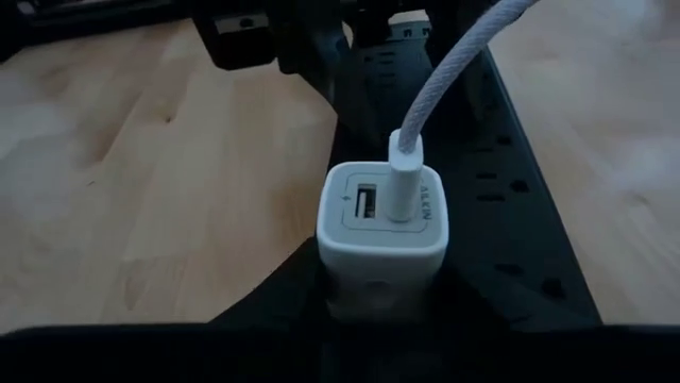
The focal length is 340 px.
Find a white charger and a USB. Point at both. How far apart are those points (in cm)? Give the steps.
White charger: at (381, 230), depth ≈ 8.3 cm
USB: at (447, 73), depth ≈ 8.0 cm
Gap across the image ≈ 4.0 cm
Depth gap = 8.3 - 8.0 = 0.3 cm
Straight-line distance = √(gap across the image² + depth gap²) = √(4.0² + 0.3²) = 4.0 cm
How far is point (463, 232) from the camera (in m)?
0.14
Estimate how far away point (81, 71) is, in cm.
37.4
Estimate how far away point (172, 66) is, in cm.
35.4
